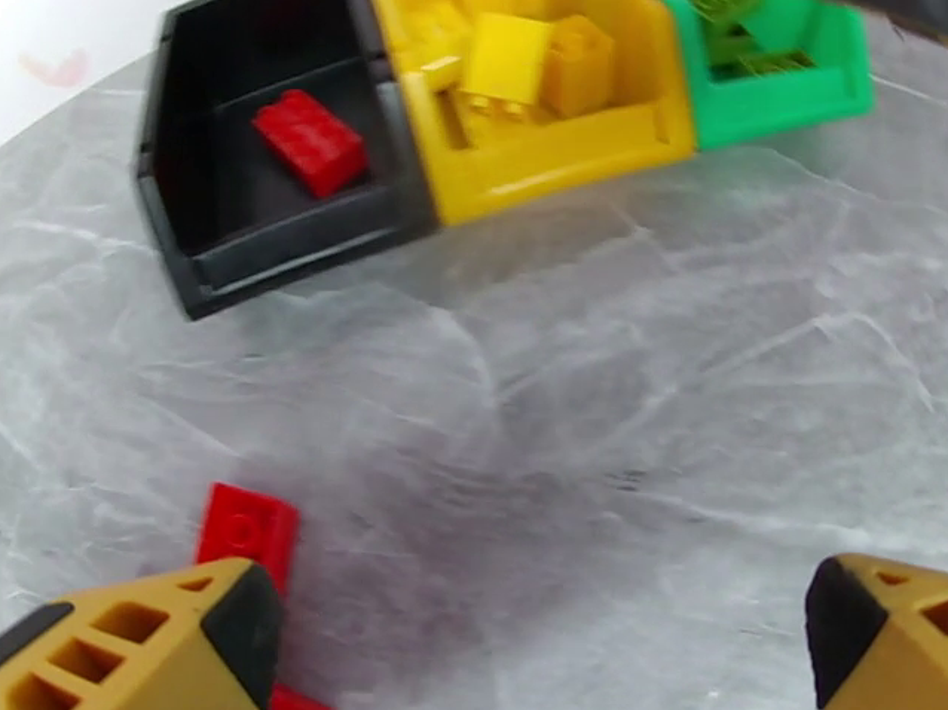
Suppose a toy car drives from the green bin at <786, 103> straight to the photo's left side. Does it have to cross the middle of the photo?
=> yes
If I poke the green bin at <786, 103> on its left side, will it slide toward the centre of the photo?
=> no
